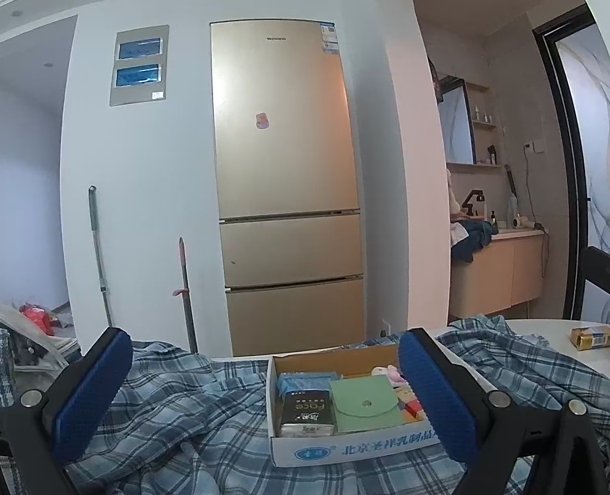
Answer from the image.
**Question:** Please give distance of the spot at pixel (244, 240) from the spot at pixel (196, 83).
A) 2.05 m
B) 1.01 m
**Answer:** B) 1.01 m

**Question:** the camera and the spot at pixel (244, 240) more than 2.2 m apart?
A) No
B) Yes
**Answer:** A) No

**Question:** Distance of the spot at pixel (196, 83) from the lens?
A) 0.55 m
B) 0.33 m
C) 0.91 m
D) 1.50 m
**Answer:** D) 1.50 m

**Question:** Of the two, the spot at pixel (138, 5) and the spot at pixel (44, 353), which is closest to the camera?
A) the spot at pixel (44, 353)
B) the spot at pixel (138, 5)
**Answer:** A) the spot at pixel (44, 353)

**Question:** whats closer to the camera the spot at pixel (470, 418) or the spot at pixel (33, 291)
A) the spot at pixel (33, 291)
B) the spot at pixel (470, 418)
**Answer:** B) the spot at pixel (470, 418)

